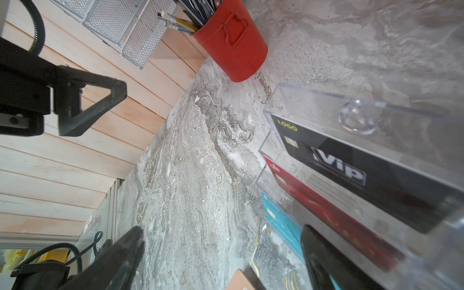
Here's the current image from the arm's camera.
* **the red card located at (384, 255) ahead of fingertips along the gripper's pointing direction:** 1 centimetre
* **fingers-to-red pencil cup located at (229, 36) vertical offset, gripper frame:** up by 11 centimetres
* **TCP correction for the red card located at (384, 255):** right by 12 centimetres and down by 3 centimetres
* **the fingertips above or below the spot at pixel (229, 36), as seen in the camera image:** below
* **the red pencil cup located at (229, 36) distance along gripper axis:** 24 centimetres
